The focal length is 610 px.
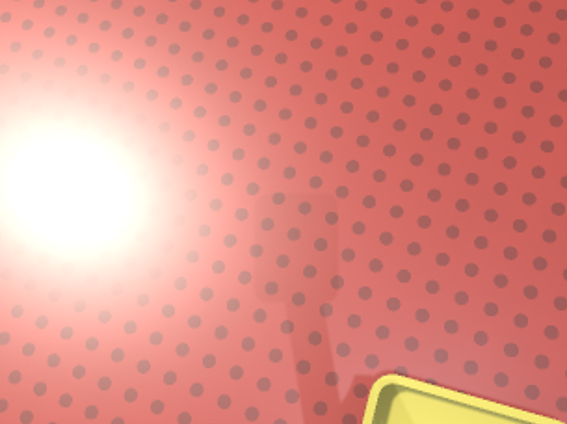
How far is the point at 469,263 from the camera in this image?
0.949 ft

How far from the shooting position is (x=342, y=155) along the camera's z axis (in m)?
0.312

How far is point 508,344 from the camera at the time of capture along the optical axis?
0.909ft

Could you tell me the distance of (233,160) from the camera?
31.9 centimetres

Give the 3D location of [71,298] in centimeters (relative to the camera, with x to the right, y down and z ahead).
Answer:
(-10.5, 4.3, 31.2)

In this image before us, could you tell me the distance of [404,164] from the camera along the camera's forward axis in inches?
12.05

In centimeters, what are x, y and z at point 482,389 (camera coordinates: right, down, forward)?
(9.1, 8.1, 27.4)

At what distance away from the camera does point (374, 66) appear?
0.322 m

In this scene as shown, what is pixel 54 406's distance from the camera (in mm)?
299

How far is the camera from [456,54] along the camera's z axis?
31.7 cm

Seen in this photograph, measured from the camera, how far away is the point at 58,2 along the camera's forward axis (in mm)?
358
